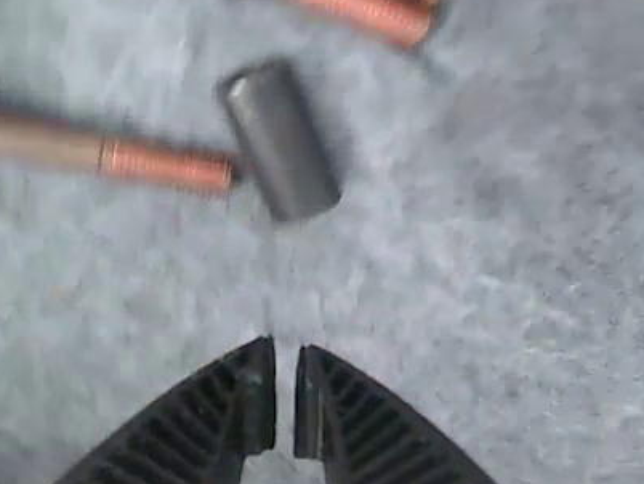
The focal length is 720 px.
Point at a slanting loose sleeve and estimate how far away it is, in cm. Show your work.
Position in the image: (281, 159)
Edges: (248, 65), (313, 217)
Size in pixels = √((313 - 248)² + (217 - 65)²) = 165 px
Real size ≈ 3.7 cm
Depth = focal length × real size / size in pixels = 720 × 3.7 / 165 = 16.1 cm
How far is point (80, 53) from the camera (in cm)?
17.0
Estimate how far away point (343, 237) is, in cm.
18.8
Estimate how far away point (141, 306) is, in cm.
20.0
